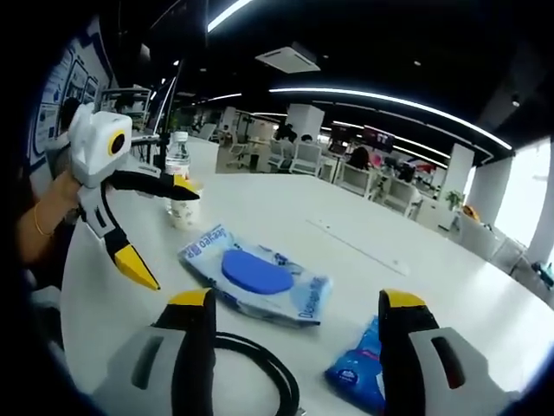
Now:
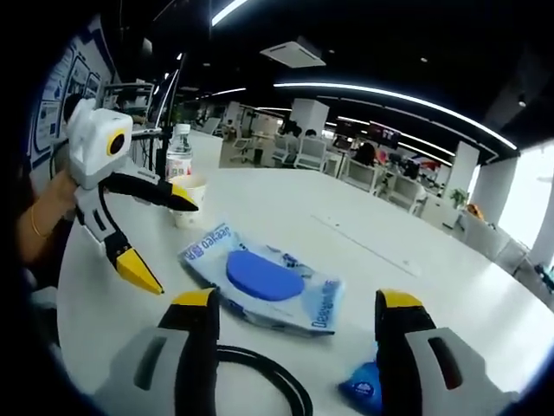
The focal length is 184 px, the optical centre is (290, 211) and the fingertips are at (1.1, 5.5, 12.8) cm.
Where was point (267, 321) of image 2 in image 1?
[258, 313]
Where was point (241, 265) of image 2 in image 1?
[236, 263]
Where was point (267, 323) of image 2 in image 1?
[259, 314]
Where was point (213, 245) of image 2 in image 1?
[210, 245]
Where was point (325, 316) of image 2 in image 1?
[312, 308]
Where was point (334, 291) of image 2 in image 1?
[321, 287]
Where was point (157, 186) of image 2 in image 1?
[159, 179]
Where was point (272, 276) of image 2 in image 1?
[264, 272]
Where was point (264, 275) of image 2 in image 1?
[257, 271]
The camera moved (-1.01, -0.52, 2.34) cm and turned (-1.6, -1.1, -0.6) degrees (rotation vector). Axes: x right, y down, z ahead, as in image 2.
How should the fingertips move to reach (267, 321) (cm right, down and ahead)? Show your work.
Same point in image 1: (258, 313)
Lens distortion: too large to triangulate
Depth: about 17.0 cm
Right of the camera: about -2.5 cm
Down from the camera: about 11.8 cm
From the fingertips = (right, down, depth) - fingertips = (-2.5, 11.8, 17.0) - (1.1, 5.5, 12.8) = (-3.6, 6.3, 4.2) cm
Between the fingers? no
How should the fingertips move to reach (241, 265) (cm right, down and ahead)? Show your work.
Same point in image 1: (236, 263)
Lens distortion: small
Corrected for the turn = (236, 263) rotated by (1.6, 1.1, 0.6) degrees = (240, 257)
Shift in y = 257 - 265 = -8 px, too small to triangulate
Depth: about 23.2 cm
Right of the camera: about -6.5 cm
Down from the camera: about 7.2 cm
From the fingertips = (right, down, depth) - fingertips = (-6.5, 7.2, 23.2) - (1.1, 5.5, 12.8) = (-7.6, 1.7, 10.4) cm
Between the fingers? no
